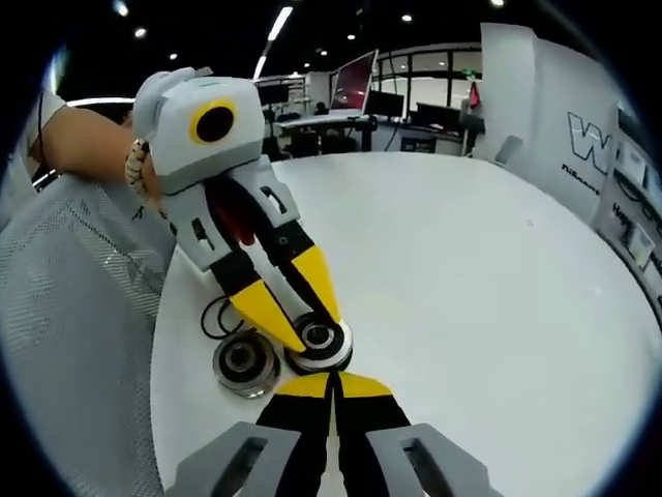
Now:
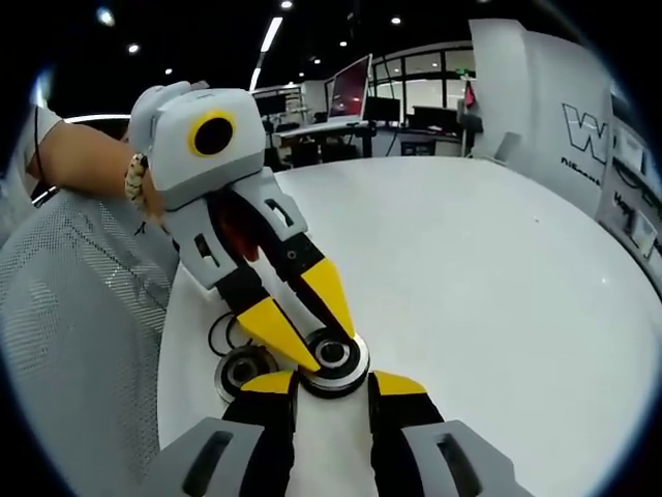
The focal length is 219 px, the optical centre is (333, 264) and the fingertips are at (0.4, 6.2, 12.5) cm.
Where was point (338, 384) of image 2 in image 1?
[322, 365]
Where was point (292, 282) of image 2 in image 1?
[282, 266]
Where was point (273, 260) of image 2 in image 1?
[266, 245]
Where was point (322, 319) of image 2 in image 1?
[309, 303]
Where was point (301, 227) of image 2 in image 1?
[293, 214]
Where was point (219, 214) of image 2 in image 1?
[216, 200]
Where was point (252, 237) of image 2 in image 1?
[247, 223]
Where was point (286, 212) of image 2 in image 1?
[280, 200]
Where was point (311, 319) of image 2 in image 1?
[300, 303]
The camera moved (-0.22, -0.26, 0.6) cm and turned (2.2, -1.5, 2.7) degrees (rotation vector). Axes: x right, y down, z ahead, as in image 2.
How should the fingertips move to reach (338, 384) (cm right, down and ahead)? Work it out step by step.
Match in image 1: (322, 365)
Lens distortion: too large to triangulate
Depth ≈ 10.5 cm
Right of the camera ≈ 0.3 cm
Down from the camera ≈ 6.5 cm
From the fingertips = (right, down, depth) - fingertips = (0.3, 6.5, 10.5) - (0.4, 6.2, 12.5) = (-0.1, 0.3, -2.0) cm
Would the fingertips close on that exact spot? yes
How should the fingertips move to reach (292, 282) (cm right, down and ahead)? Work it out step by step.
Match in image 1: (282, 266)
Lens distortion: small
Corrected for the turn = (282, 266) rotated by (-2.2, 1.5, -2.7) degrees = (288, 277)
Disparity in y = 277 - 282 = -5 px, too small to triangulate
Depth ≈ 13.1 cm
Right of the camera = (x - centre x) × depth / focal length = (292 - 333) × 13.1 / 219 = -2.5 cm
Down from the camera = (y - centre y) × depth / focal length = (282 - 264) × 13.1 / 219 = 1.1 cm
From the fingertips = (right, down, depth) - fingertips = (-2.5, 1.1, 13.1) - (0.4, 6.2, 12.5) = (-2.9, -5.1, 0.6) cm
Would the fingertips close on that exact spot? no
